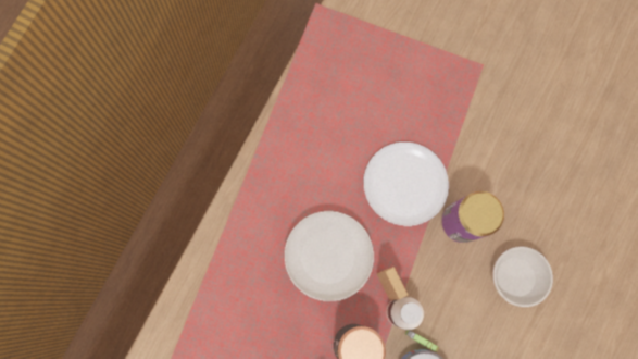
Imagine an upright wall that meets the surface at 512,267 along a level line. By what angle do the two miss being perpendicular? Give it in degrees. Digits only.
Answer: 0
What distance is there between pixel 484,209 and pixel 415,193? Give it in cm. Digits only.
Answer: 14.5
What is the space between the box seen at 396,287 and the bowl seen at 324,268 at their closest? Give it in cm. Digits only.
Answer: 1.3
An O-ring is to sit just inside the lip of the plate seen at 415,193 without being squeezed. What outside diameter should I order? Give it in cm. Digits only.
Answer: 13.3
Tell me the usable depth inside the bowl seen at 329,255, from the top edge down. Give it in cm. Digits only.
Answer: 3.4
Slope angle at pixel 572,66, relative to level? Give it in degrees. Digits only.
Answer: 0
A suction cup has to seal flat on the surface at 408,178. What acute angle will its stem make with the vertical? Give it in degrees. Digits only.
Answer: 0
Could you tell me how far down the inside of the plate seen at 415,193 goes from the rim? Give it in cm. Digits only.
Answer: 1.0
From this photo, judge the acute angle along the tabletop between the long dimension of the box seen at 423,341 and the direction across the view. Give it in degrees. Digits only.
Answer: 29
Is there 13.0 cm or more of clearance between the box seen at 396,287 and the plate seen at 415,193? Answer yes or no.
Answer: No.
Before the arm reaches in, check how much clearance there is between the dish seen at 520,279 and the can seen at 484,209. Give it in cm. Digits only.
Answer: 4.2
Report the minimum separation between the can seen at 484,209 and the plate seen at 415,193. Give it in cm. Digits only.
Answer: 0.8
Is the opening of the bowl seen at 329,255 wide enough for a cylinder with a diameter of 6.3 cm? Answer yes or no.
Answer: Yes.
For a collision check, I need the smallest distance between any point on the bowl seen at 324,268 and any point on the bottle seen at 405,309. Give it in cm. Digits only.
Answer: 5.1
